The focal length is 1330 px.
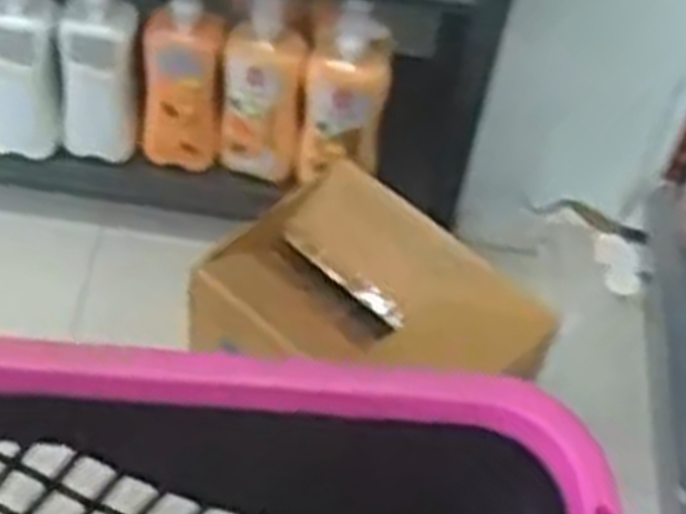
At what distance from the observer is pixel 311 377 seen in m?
0.758

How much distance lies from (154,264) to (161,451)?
0.945 m

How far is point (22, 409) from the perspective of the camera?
29.76 inches

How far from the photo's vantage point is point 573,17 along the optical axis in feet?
5.199

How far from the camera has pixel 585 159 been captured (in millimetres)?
1742

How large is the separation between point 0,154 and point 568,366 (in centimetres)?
78.0

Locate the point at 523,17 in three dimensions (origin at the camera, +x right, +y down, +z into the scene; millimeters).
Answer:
(216, -288, 1596)

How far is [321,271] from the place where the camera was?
1.399 metres

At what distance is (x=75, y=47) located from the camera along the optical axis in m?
1.501

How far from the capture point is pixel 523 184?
5.852ft

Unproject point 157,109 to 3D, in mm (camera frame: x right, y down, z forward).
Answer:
(-218, -174, 1545)

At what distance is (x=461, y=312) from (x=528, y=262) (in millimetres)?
454

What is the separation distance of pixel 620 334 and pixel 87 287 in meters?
0.695

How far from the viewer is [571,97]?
1673 millimetres

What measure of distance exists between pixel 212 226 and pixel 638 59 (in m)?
0.560

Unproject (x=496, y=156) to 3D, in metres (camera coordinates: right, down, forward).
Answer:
(0.200, -0.133, 1.748)

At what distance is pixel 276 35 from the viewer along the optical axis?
1.515 m
